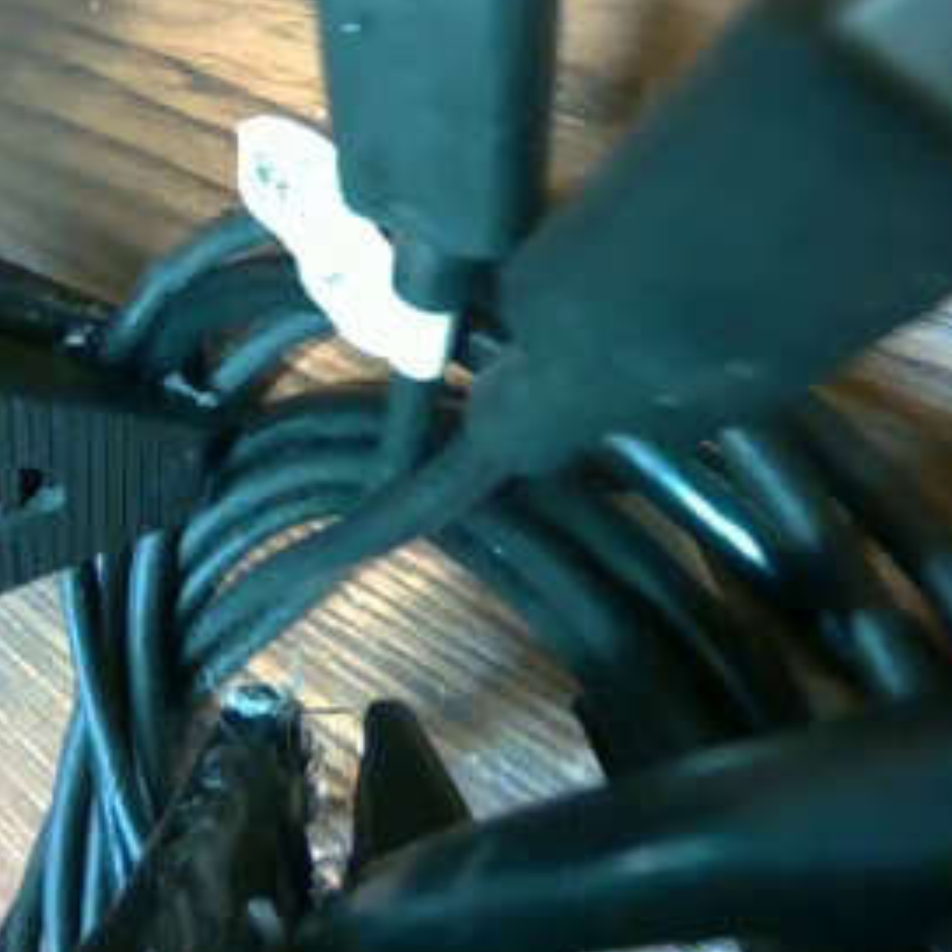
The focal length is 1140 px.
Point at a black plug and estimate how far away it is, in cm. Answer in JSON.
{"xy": [855, 166], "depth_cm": 3.9}
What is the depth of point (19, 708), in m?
0.174
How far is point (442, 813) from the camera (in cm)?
7.2
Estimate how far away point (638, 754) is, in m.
0.086
